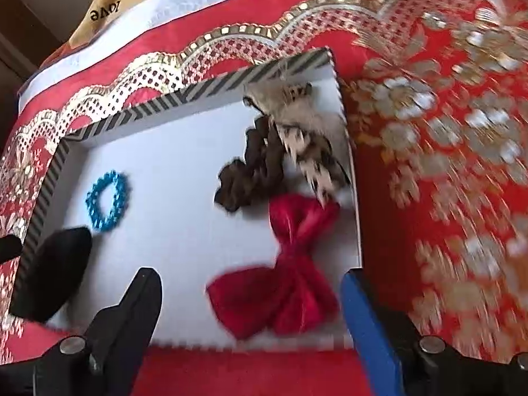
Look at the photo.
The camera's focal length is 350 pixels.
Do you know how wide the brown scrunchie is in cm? 3.8 centimetres
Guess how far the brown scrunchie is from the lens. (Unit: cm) 25.4 centimetres
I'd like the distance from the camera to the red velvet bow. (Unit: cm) 19.6 centimetres
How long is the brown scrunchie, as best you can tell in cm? 6.3 centimetres
